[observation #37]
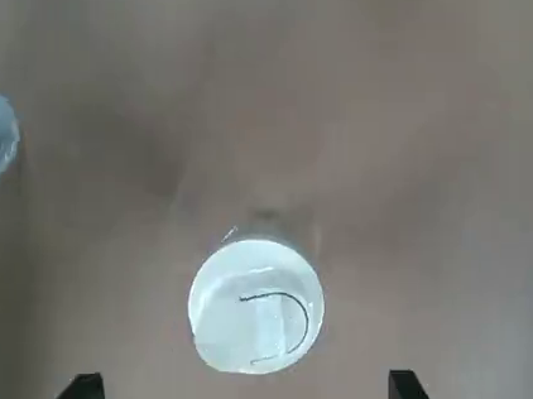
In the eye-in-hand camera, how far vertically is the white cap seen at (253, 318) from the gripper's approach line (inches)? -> In the gripper frame, the vertical correction needed to align with the white cap seen at (253, 318) is 0.4 in up.
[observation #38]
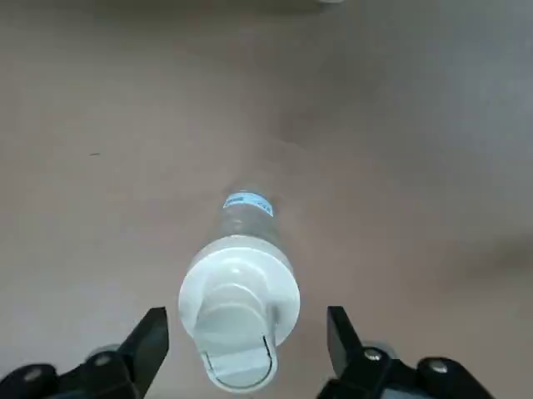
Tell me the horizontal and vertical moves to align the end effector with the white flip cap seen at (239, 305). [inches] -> To center the white flip cap seen at (239, 305) on the tool axis, the gripper moves 0.1 in to the left and 0.8 in up.
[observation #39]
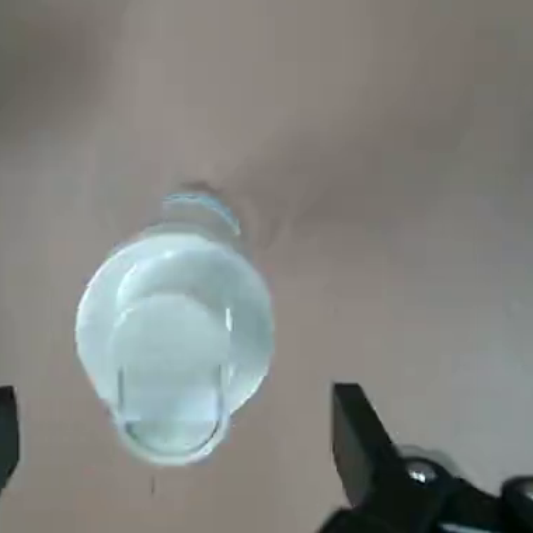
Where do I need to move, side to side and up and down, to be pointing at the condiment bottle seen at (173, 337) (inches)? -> To point right at the condiment bottle seen at (173, 337), I need to shift 0.1 in to the left and 0.5 in up.
